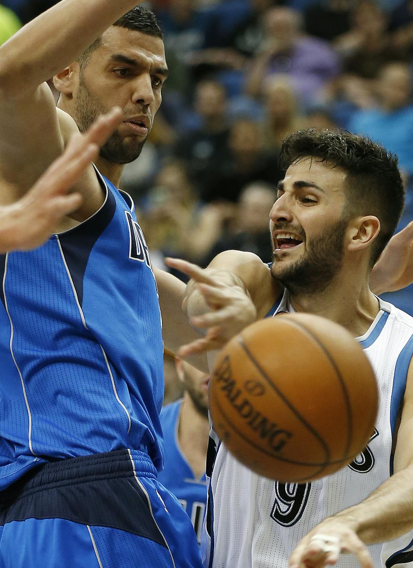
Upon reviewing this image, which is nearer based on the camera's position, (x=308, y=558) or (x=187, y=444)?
(x=308, y=558)

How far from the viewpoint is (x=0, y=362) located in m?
6.28

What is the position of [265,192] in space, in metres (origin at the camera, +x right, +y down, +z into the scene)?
(0.46, -0.72, 17.54)

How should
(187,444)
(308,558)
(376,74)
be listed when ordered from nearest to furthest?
1. (308,558)
2. (187,444)
3. (376,74)

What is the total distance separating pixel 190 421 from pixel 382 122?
1030 cm

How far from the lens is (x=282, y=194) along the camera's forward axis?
7218 millimetres

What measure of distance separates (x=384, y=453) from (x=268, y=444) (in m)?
1.24

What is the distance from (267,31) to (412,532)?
16.9 metres

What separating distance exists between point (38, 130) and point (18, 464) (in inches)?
37.6

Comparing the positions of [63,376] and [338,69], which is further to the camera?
[338,69]

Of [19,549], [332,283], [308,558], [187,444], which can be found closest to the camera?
[308,558]

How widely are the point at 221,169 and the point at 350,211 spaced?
1290 centimetres

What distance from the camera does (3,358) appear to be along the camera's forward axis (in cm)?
626

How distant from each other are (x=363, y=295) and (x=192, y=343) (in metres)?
1.88

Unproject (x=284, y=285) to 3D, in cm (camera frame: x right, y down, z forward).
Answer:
(25, 0, 726)

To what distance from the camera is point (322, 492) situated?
668cm

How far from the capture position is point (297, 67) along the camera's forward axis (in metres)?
22.0

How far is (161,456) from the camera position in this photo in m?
6.63

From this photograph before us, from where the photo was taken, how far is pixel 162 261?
58.1ft

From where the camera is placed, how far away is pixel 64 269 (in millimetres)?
6201

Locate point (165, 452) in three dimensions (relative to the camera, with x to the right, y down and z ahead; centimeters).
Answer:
(-17, 71, 947)

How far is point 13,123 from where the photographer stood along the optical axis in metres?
5.79

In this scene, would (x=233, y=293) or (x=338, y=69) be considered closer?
(x=233, y=293)
